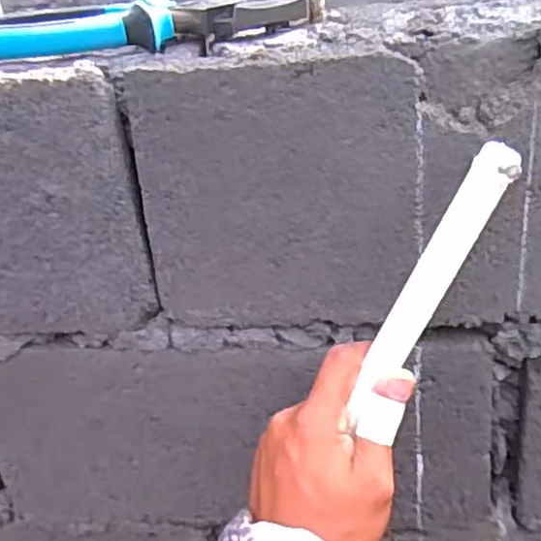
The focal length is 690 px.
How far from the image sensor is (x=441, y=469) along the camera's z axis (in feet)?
1.768

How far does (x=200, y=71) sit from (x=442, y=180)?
6.18 inches

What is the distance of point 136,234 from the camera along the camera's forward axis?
0.459 metres

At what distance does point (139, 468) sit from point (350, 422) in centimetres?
23.7

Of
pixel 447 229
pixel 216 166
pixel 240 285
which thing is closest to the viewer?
pixel 447 229

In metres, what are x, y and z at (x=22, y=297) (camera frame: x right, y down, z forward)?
(-0.178, 0.019, 0.498)

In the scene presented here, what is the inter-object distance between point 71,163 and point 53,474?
0.294m

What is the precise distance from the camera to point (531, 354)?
0.483 m

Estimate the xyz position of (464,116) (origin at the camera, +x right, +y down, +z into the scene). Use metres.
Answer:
(0.114, -0.090, 0.401)

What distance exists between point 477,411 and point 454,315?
0.284 feet

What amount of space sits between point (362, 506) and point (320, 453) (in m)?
0.035

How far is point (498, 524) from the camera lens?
1.854ft

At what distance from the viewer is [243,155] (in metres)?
0.418

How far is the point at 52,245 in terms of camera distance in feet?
1.539

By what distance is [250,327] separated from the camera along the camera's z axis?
490 millimetres

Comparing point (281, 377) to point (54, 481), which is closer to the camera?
point (281, 377)

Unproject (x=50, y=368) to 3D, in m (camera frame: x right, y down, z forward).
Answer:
(-0.168, 0.075, 0.533)

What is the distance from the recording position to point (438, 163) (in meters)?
0.406

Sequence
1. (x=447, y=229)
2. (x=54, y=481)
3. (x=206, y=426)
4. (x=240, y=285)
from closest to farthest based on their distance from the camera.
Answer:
(x=447, y=229), (x=240, y=285), (x=206, y=426), (x=54, y=481)

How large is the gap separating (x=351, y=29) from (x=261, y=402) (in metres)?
0.274

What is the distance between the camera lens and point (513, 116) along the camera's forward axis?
38.6 cm

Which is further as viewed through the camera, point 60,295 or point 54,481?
point 54,481

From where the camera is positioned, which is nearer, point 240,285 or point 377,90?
point 377,90
